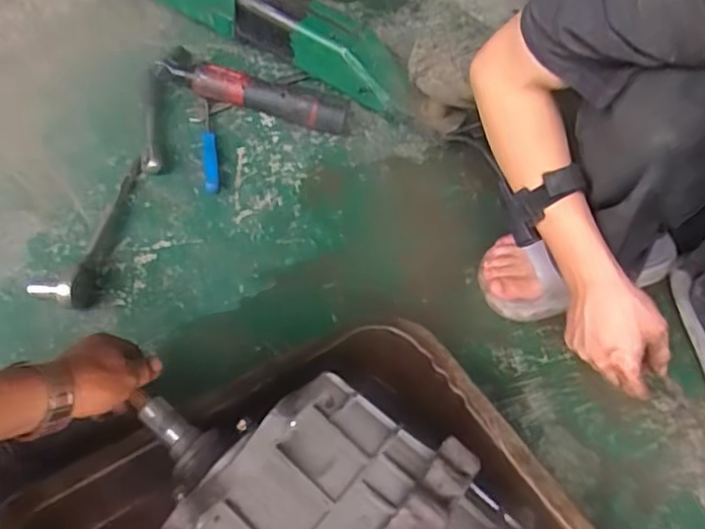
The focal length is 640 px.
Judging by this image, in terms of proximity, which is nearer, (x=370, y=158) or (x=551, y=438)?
(x=551, y=438)

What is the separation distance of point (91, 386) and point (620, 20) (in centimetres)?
45.4

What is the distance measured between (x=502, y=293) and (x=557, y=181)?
0.211 m

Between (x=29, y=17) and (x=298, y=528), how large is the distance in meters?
0.892

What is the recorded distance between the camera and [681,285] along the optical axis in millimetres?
796

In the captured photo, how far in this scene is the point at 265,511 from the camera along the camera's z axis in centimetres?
45.9

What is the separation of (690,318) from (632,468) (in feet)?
0.691

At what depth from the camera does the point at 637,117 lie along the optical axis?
487mm

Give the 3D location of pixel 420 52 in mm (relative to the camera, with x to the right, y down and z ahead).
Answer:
(84, -263, 797)

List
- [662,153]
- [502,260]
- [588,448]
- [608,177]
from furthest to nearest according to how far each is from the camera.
[502,260], [588,448], [608,177], [662,153]

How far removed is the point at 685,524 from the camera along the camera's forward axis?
67.4cm

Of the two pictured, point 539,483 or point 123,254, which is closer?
point 539,483

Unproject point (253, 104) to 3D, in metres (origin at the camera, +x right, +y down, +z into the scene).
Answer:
(-0.141, -0.228, 0.897)

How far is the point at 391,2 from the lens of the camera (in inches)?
43.35

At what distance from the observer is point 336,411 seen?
0.512 m

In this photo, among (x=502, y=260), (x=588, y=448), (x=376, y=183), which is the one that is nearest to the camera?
(x=588, y=448)

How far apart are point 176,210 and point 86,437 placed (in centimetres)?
32.8

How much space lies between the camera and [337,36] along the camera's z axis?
887 mm

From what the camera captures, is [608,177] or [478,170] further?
[478,170]

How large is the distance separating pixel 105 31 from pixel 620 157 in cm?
83.7

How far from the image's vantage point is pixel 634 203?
0.555 m

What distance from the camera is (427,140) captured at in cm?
92.7

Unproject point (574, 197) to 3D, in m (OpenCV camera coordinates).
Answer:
(0.201, -0.060, 0.591)
